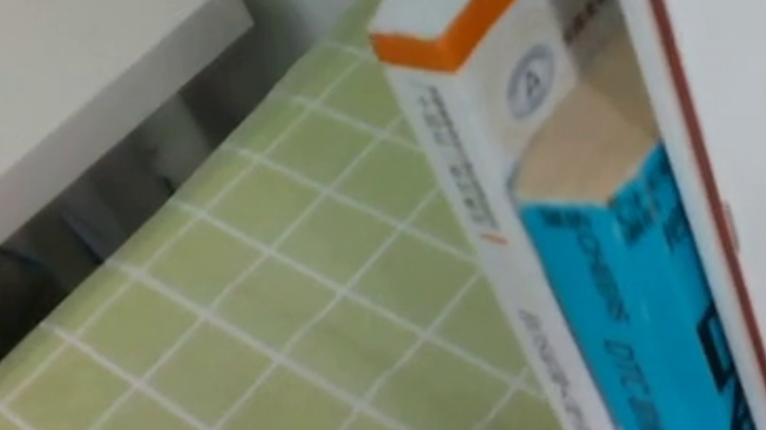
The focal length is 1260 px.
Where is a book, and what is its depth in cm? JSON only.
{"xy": [594, 191], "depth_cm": 21.6}
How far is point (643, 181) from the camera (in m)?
0.22
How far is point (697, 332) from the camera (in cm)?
24.4
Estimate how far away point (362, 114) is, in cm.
62.5
